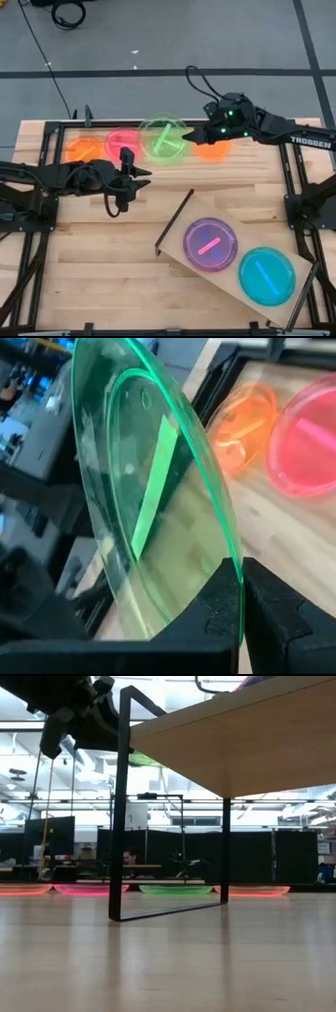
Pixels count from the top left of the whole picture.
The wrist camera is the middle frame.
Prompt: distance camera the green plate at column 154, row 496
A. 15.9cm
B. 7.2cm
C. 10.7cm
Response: A

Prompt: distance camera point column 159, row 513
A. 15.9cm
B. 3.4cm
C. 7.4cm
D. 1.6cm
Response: A

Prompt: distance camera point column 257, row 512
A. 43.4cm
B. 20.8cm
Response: A

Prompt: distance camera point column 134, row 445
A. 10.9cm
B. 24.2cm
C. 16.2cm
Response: C

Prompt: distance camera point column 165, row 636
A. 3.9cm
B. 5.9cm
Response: B

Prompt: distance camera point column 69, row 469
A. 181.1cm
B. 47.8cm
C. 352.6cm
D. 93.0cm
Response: D

